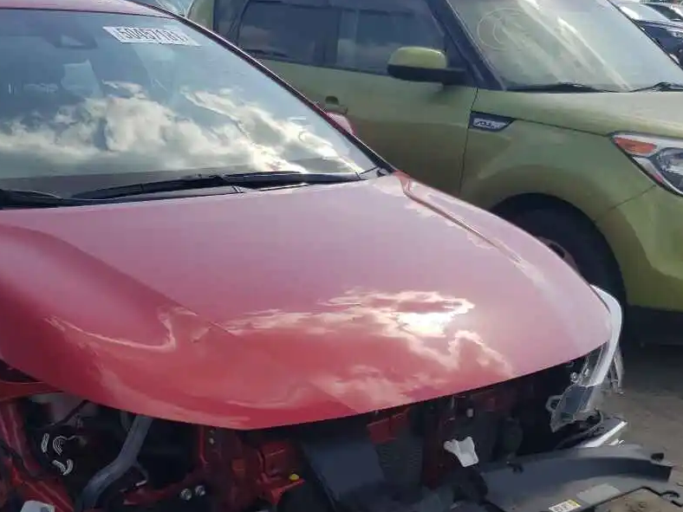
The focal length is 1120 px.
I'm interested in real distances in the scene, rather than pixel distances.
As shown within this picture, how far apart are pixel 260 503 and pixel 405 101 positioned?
157 inches

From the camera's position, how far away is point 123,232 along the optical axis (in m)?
2.76

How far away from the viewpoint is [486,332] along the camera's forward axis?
2.66 m

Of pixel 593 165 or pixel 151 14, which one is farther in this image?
pixel 593 165

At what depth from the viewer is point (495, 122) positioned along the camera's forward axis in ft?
18.5

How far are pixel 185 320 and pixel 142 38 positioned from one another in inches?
67.8

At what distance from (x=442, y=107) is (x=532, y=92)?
1.53 feet

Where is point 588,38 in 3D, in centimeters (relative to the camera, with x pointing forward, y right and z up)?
(629, 133, 117)

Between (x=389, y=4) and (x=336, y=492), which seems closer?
(x=336, y=492)

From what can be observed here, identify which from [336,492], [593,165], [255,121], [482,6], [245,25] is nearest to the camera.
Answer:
[336,492]

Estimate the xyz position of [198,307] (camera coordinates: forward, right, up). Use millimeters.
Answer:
(2454, -315, -115)

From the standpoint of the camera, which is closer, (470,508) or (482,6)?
(470,508)

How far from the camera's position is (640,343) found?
5.77 metres

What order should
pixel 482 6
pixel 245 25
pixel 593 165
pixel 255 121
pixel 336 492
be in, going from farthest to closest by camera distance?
pixel 245 25, pixel 482 6, pixel 593 165, pixel 255 121, pixel 336 492

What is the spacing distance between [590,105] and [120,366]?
12.3 feet

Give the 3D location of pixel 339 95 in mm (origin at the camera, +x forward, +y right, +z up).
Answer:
(6458, -18, 903)

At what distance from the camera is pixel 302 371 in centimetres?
233

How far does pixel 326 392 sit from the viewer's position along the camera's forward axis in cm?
230

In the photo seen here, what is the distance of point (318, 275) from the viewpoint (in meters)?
2.70

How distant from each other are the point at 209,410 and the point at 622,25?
201 inches

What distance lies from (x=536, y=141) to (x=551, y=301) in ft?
8.56

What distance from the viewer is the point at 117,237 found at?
2.72 metres

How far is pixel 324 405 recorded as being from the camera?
2278mm
